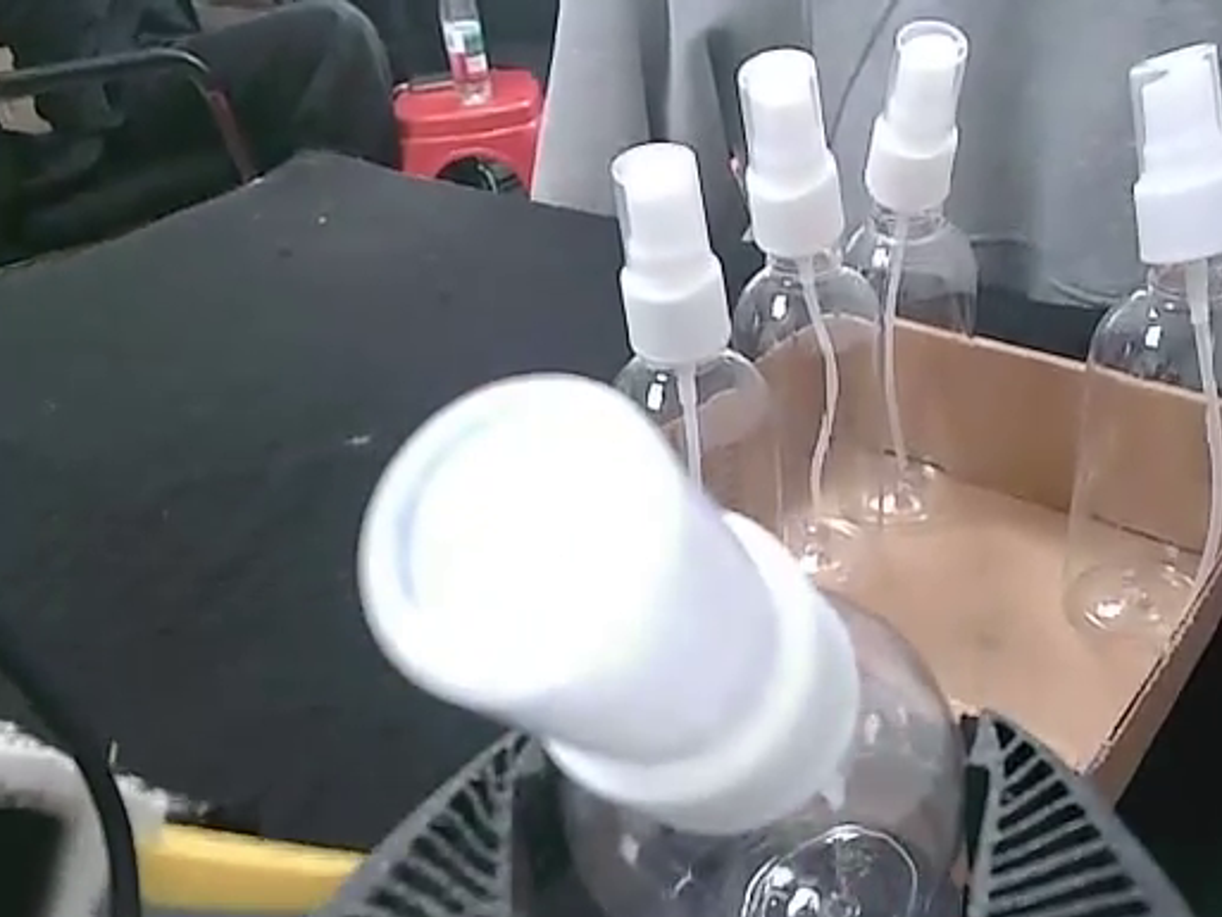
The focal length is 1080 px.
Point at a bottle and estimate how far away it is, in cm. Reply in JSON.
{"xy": [1175, 382], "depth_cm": 25.9}
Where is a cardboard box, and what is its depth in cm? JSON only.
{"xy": [963, 582], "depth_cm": 32.9}
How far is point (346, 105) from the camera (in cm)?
127.2
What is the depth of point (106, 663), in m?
0.323
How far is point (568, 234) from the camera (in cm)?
54.9
